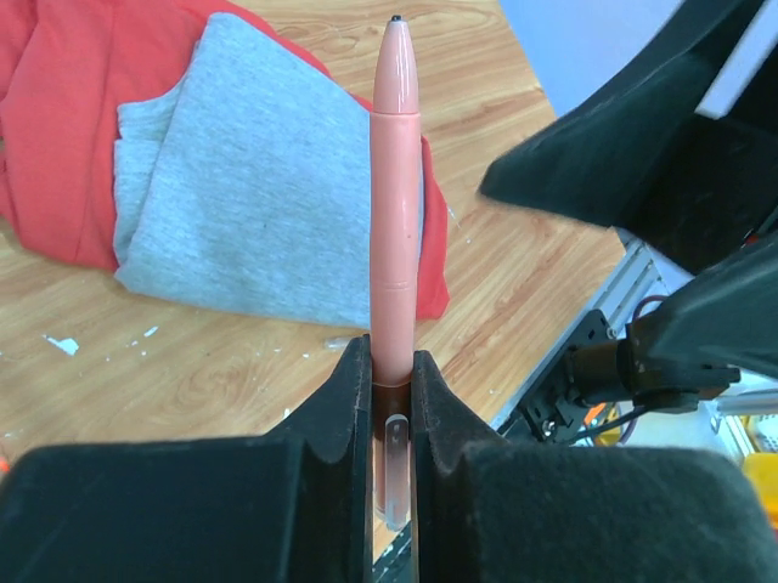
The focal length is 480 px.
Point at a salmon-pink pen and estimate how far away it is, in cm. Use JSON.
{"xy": [395, 122], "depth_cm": 9.3}
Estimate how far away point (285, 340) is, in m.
0.326
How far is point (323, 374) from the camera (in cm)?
33.8
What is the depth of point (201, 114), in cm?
28.7
